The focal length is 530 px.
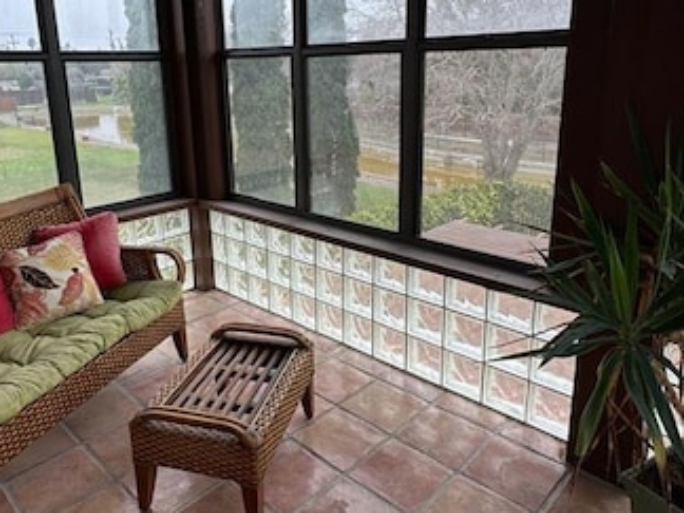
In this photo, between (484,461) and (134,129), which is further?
(134,129)

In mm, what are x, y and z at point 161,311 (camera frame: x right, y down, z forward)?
(-852, 239, 2481)

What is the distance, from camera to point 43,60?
106 inches

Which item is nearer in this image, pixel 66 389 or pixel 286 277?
pixel 66 389

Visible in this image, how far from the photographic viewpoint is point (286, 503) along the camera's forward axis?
196 cm

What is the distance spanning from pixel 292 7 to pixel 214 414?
2.06 meters

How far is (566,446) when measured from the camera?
2.21 meters

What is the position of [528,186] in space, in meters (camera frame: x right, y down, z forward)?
(0.74, -0.30, 2.17)

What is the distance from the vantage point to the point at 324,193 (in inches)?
116

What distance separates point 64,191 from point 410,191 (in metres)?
1.80

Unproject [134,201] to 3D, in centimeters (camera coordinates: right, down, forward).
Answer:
(-133, -37, 328)

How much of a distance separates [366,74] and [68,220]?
1713 millimetres

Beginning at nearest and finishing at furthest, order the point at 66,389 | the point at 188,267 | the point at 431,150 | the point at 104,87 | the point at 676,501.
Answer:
the point at 676,501
the point at 66,389
the point at 431,150
the point at 104,87
the point at 188,267

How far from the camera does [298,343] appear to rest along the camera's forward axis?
221 centimetres

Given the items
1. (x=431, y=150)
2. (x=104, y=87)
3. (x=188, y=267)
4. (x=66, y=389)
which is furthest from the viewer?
(x=188, y=267)

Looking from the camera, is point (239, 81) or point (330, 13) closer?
point (330, 13)

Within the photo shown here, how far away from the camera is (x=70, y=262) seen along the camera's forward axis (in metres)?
2.42

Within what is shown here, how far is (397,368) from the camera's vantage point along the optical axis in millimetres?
2779

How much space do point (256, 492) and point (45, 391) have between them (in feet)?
2.79

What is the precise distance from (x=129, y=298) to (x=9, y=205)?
74cm

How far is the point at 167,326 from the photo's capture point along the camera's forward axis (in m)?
2.57

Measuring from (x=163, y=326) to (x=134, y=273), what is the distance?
39 centimetres

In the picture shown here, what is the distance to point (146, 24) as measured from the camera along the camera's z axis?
3047mm
